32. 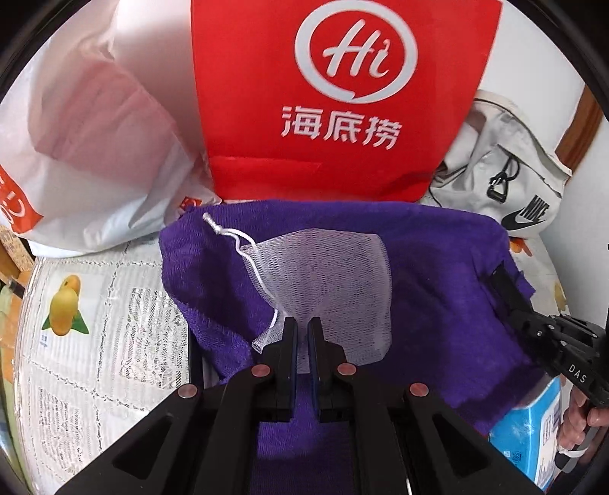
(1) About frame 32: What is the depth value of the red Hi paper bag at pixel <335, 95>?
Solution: 13.5 cm
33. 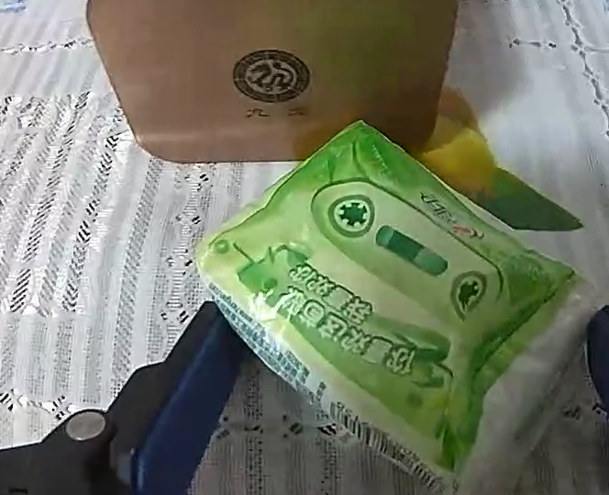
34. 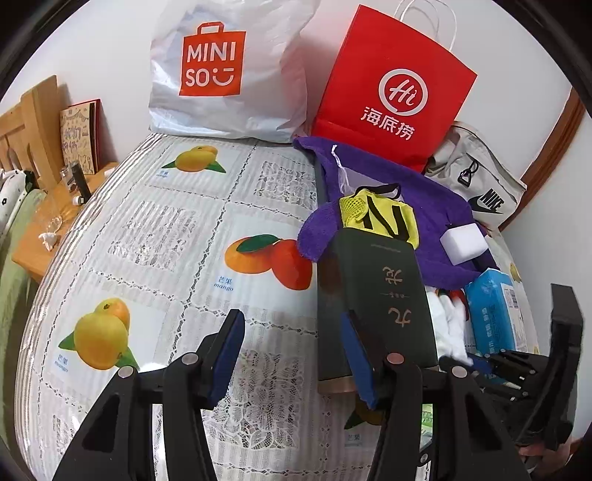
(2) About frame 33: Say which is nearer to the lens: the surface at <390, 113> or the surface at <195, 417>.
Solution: the surface at <195, 417>
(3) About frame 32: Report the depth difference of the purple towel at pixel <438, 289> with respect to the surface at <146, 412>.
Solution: 7.7 cm
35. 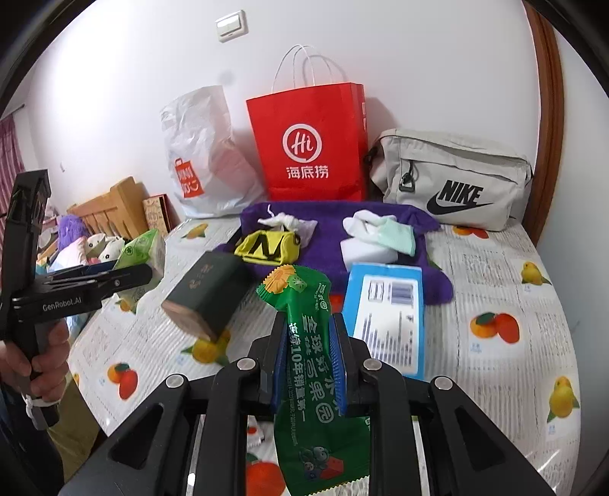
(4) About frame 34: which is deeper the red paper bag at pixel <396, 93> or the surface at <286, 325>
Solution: the red paper bag at pixel <396, 93>
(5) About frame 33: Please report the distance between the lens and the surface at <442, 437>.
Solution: 9.5 cm
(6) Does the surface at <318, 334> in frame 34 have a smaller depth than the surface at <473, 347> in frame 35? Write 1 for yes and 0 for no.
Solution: 1
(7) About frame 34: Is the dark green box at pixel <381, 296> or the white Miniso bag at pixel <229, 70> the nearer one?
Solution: the dark green box
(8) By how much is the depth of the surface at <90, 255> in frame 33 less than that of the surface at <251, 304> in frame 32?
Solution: 2.6 cm
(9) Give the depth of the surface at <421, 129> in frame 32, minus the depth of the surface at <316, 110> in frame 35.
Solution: -23.0 cm
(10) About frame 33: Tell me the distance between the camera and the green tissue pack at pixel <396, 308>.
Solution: 10.4 cm
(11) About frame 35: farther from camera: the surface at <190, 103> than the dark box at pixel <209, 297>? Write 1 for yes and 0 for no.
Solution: 1
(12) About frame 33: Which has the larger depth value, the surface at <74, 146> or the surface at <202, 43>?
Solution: the surface at <74, 146>
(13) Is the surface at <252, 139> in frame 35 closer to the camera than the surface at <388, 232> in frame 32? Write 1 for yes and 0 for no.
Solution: 0
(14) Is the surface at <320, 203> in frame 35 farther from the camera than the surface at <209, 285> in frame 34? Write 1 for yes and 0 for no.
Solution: 1
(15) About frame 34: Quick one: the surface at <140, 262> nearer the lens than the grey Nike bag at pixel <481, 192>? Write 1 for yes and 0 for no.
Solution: 1
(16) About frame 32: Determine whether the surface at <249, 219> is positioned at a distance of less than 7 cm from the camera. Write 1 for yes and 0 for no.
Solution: 0
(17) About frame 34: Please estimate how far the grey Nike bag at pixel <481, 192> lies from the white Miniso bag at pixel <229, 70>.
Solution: 51.9 cm
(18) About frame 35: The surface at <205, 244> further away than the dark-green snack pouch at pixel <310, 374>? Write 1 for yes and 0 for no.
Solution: 1
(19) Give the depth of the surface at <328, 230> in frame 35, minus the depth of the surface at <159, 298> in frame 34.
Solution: 28.8 cm
